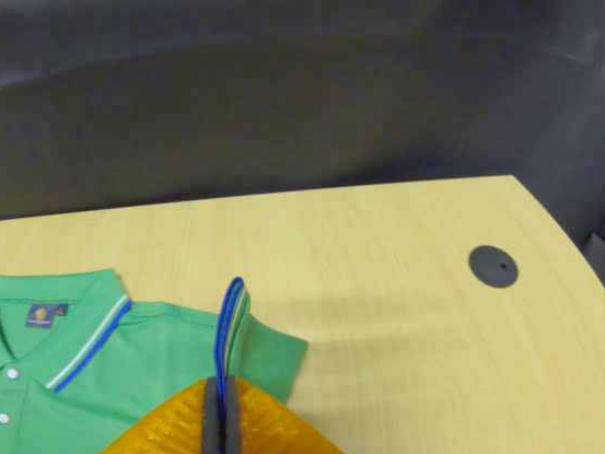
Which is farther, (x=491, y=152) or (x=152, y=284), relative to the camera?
(x=491, y=152)

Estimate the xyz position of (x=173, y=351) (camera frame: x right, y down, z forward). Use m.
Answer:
(-0.090, 0.105, 0.230)

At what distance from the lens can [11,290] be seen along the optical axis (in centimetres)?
24.4

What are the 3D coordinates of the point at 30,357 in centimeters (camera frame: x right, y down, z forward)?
(-20.7, 12.1, 19.7)

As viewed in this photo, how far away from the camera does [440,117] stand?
35.3 centimetres

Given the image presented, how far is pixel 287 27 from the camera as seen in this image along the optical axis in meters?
0.249

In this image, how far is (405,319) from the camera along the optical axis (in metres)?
0.264

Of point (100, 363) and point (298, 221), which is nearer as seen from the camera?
point (100, 363)

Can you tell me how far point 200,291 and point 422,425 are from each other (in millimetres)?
212

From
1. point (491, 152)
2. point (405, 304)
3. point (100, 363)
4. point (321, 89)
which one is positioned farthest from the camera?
point (491, 152)

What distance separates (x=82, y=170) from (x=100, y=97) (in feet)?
0.325

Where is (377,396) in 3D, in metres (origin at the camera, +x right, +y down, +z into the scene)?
(0.059, 0.129, 0.213)

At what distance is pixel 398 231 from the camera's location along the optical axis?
345mm

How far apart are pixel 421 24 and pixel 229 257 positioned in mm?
309

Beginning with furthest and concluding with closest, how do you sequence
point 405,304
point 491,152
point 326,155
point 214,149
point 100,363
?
point 491,152 → point 326,155 → point 214,149 → point 405,304 → point 100,363

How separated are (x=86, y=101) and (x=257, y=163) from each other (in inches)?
7.25

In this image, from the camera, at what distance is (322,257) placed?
31.4 centimetres

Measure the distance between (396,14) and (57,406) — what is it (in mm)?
454

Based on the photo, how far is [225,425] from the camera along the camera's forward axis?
97 millimetres

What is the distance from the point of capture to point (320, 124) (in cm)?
33.3

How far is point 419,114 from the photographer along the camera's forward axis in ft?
1.132

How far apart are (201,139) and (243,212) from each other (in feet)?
0.313

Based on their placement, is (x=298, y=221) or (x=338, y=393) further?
(x=298, y=221)
